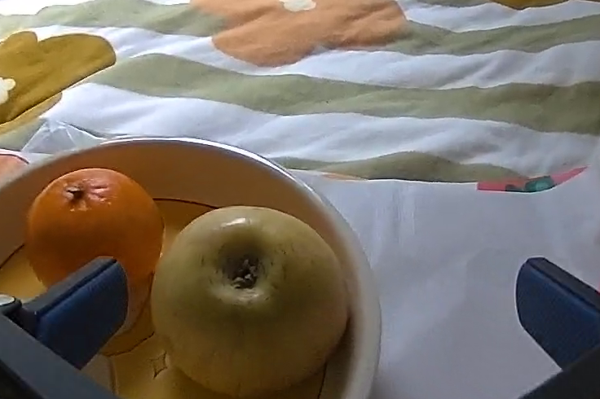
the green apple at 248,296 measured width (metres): 0.07
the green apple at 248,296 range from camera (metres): 0.19
